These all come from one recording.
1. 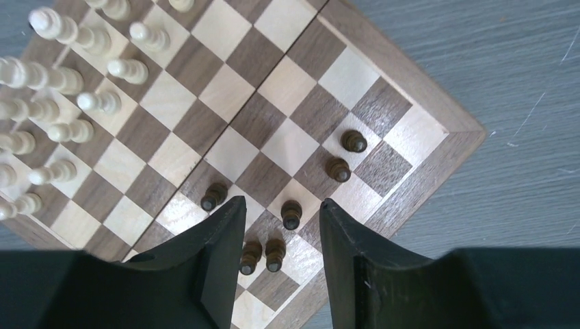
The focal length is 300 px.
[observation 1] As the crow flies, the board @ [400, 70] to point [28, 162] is 10.8 in.
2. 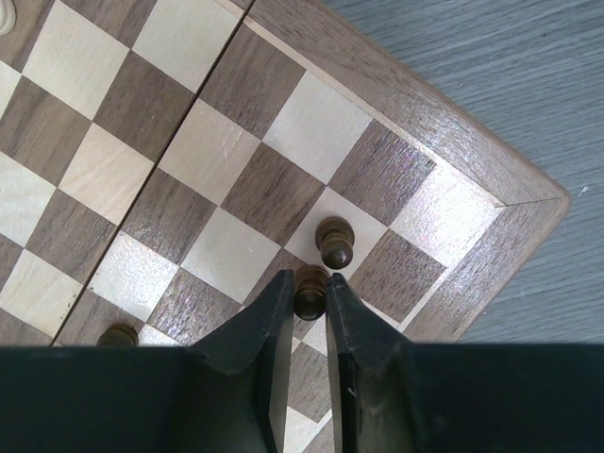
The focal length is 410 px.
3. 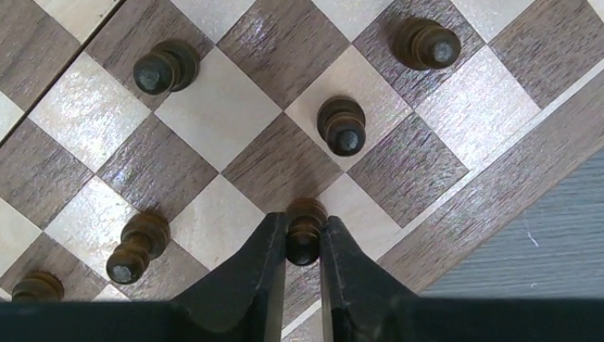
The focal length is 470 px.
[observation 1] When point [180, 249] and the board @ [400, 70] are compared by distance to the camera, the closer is point [180, 249].
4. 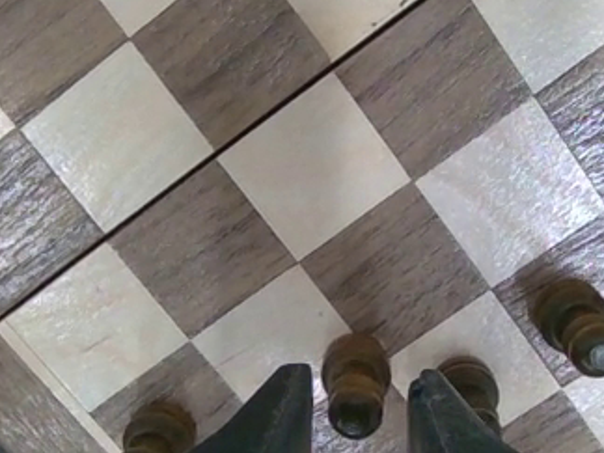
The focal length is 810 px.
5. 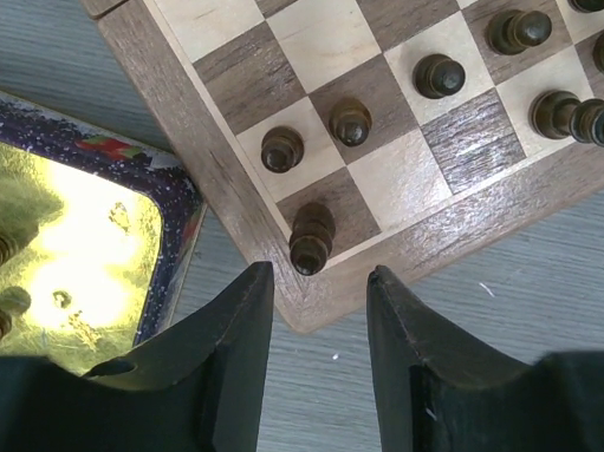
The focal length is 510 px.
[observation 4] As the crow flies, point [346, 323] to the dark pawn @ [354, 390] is 1.0 in.
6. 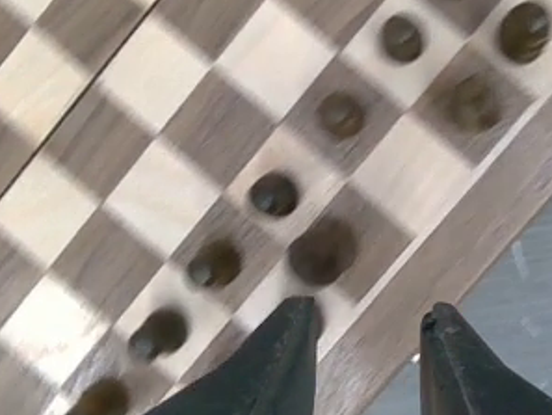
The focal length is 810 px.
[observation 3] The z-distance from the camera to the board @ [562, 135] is 6.1 in.
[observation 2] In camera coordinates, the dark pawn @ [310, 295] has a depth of 5.5 in.
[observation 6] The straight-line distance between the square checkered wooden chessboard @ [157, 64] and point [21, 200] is 2.6 in.
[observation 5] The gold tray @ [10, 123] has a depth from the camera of 7.0 in.
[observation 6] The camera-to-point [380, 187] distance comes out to 10.6 in.
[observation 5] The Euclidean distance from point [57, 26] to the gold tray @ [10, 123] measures 2.1 in.
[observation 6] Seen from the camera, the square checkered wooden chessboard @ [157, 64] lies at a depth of 11.0 in.
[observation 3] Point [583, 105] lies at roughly 6.0 in from the camera.
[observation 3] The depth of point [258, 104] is 6.0 in.
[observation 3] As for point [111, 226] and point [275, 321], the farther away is point [111, 226].
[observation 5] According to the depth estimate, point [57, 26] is 8.1 in from the camera.
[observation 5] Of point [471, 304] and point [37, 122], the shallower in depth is point [37, 122].
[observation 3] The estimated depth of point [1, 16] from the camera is 5.7 in.
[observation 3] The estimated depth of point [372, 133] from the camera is 6.1 in.
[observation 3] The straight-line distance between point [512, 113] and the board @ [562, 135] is 0.8 in.
